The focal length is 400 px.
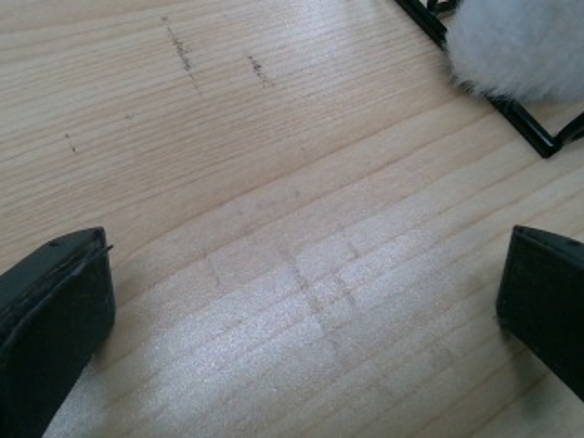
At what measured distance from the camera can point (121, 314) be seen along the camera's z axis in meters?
0.093

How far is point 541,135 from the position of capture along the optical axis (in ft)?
0.395

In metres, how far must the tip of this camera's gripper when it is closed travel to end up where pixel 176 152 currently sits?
0.045

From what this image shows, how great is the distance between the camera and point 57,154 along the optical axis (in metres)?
0.112

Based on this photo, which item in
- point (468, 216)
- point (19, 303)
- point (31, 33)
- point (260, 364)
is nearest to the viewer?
point (19, 303)

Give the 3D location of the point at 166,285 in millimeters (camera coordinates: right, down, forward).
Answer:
(-31, 17, 97)

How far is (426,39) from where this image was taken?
0.141 m

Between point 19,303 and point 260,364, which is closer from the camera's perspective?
point 19,303

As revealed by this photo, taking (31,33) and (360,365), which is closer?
(360,365)

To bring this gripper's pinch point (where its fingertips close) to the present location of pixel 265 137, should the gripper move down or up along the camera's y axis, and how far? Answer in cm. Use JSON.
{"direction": "up", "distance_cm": 3.1}

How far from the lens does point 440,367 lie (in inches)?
3.67

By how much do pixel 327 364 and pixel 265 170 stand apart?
0.178 ft

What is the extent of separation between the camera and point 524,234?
0.081 metres

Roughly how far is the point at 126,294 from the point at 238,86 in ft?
0.240

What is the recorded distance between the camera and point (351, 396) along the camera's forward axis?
0.292ft

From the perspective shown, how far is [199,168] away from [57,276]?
56 mm

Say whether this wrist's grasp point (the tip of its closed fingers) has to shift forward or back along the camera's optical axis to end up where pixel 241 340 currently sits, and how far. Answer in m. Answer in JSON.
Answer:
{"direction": "back", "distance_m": 0.020}

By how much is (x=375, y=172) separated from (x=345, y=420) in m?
0.065

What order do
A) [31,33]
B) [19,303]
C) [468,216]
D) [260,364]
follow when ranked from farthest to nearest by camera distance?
[31,33] > [468,216] > [260,364] > [19,303]

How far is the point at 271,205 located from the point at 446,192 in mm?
49

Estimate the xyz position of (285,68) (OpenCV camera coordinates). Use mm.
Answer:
(-2, -50, 131)

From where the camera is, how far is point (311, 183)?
0.369 ft

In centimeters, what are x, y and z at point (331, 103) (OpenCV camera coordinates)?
(1.2, -3.7, 12.6)

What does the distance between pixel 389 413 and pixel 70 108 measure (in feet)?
0.406

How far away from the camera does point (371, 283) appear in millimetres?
101

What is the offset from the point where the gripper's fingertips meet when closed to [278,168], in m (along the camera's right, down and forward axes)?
(-0.006, -0.021, 0.001)
